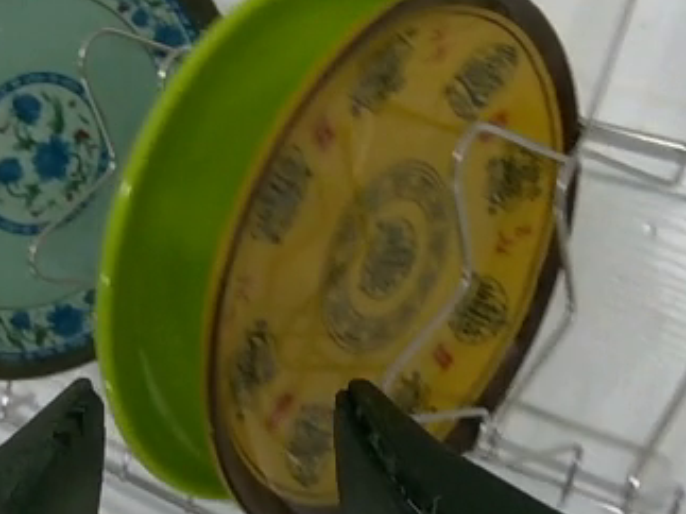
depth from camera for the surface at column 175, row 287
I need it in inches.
7.1 inches

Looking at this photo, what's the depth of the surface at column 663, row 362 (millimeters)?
277 millimeters

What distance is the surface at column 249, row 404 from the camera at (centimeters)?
19.6 centimeters

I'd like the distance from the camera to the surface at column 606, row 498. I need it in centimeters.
28.2 centimeters

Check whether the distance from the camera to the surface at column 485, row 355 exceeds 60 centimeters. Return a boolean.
False

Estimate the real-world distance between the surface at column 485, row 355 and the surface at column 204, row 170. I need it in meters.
0.129 meters

